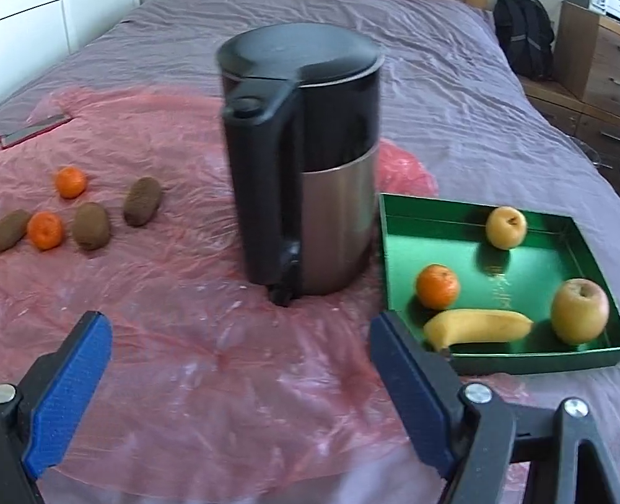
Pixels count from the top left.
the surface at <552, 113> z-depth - 137 centimeters.
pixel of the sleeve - Not in the image.
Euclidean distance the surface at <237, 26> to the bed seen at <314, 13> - 30 centimeters.
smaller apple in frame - Yes.
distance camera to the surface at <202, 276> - 37 centimeters.
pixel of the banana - <478, 328>
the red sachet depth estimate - No red sachet visible.
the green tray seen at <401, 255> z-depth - 42 centimeters.
